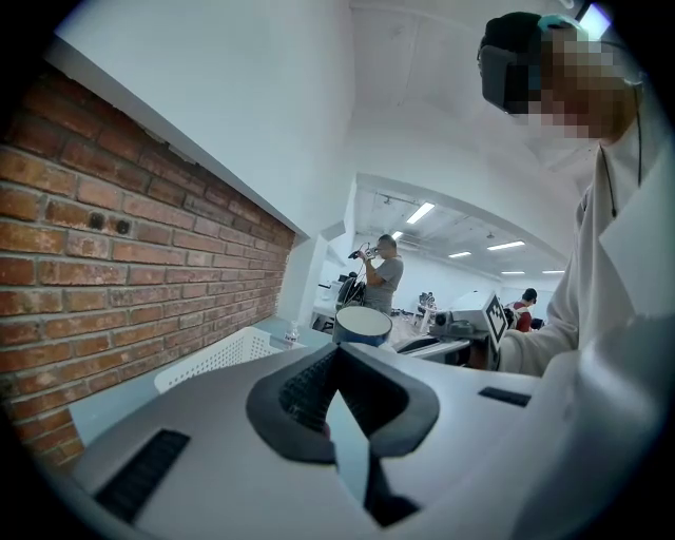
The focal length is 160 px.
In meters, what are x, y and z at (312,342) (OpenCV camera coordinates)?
(-0.165, 0.493, 0.958)

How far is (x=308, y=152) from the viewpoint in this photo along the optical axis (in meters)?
0.794

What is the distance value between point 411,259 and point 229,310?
18.722 feet

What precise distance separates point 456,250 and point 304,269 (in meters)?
5.840

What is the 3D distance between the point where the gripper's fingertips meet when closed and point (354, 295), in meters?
1.637

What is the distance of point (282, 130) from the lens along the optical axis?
0.507 m

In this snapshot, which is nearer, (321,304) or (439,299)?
(321,304)

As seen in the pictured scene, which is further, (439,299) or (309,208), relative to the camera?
(439,299)

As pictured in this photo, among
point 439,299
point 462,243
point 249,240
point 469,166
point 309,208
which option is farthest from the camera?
point 439,299

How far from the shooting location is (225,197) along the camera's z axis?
51.9 cm

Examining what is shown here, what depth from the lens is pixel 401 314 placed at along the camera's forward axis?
5.461 metres

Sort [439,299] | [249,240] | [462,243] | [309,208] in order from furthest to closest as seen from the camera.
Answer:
[439,299] → [462,243] → [309,208] → [249,240]

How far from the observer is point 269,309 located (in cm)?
113.6

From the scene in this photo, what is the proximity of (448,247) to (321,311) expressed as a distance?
5.359 m

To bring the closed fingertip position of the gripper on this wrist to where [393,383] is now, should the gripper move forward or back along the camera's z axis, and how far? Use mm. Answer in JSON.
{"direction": "back", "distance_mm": 53}

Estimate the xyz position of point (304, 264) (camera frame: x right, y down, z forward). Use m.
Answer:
(-0.278, -0.016, 1.274)

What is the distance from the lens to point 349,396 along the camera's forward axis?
8.2 cm

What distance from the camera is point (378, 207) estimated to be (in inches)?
157.63

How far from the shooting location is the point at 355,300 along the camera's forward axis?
5.597 feet

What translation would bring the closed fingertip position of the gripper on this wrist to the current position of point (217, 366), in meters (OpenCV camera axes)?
(-0.335, 0.220, 0.215)

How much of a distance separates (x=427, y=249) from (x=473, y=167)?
14.786 ft

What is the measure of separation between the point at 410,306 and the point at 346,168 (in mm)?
5225

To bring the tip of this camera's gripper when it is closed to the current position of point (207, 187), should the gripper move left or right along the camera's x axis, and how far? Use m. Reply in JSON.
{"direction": "left", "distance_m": 0.465}

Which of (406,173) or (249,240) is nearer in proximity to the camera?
(249,240)

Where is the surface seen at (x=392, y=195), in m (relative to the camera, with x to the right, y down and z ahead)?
(1.226, -1.588, 3.281)

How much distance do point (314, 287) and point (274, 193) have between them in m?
1.055

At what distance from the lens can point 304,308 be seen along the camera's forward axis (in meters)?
1.344
